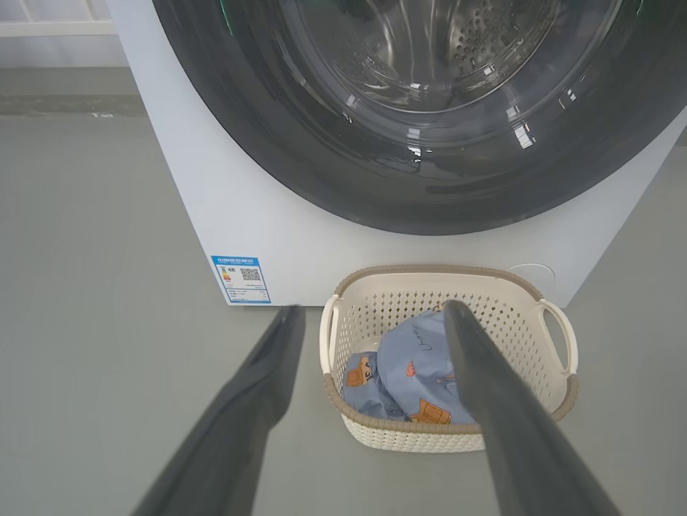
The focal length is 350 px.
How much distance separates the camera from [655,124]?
293 millimetres

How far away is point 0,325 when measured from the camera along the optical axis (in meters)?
0.593

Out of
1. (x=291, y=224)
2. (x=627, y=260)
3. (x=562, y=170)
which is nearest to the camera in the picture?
(x=562, y=170)

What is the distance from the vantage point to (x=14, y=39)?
116.4cm

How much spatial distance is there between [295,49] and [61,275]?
60.4 cm

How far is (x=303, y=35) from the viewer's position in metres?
0.322

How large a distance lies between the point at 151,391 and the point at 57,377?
0.138 m

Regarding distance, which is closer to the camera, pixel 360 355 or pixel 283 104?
pixel 283 104

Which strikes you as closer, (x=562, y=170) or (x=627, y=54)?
(x=627, y=54)

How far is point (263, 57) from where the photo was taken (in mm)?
311

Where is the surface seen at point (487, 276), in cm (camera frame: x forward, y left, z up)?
(48.1, -20.2, -2.8)

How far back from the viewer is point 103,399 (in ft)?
1.659

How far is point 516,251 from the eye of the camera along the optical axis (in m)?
0.477

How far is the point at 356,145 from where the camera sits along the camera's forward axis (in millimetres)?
360

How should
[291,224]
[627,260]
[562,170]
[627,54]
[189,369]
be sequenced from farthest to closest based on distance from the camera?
[627,260] > [189,369] > [291,224] > [562,170] > [627,54]

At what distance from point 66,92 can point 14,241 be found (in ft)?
2.070

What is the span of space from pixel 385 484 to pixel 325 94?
0.438 meters

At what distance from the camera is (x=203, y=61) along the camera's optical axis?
30.3 centimetres

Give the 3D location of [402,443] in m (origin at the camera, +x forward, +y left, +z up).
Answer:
(0.373, -0.062, -0.196)

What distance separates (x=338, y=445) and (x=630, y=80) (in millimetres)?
501

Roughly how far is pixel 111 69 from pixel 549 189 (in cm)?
143.7

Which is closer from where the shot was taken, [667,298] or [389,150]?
[389,150]

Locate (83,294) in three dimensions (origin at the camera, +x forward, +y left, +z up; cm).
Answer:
(63.3, 43.0, -6.1)
